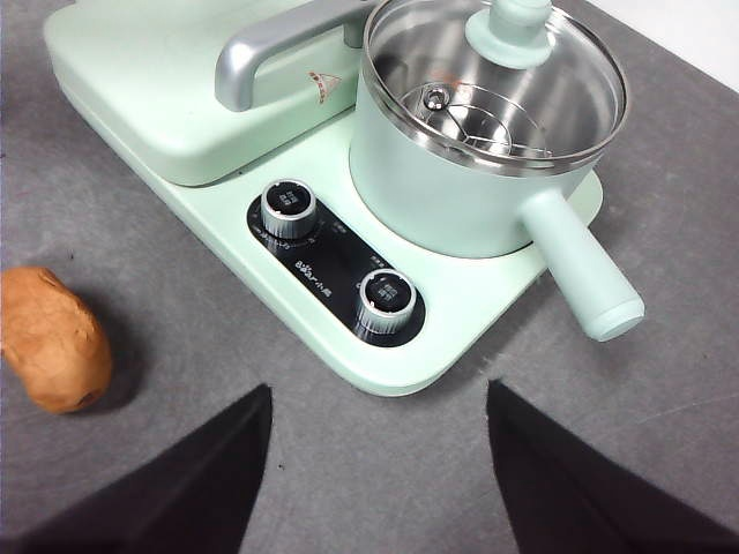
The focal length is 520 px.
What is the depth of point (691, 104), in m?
0.573
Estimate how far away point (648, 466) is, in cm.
34.5
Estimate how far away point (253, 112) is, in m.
0.332
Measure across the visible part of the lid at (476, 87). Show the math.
Physical span ≈ 15.2 cm
Edge pixels: (368, 87), (626, 87)
Span in the image = 626 − 368 = 258 px
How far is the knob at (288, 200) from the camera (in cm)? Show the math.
Physical span ≈ 3.7 cm
Edge pixels: (288, 180), (288, 239)
Span in the image = 239 − 180 = 59 px
Depth = focal length × physical span ÷ span in the image = 520 × 3.7 ÷ 59 = 32.6 cm
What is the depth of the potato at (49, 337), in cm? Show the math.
Physical span ≈ 9.1 cm
Edge pixels: (7, 270), (90, 401)
Span in the image = √((90 − 7)² + (401 − 270)²) = 155 px
Depth = focal length × physical span ÷ span in the image = 520 × 9.1 ÷ 155 = 30.5 cm
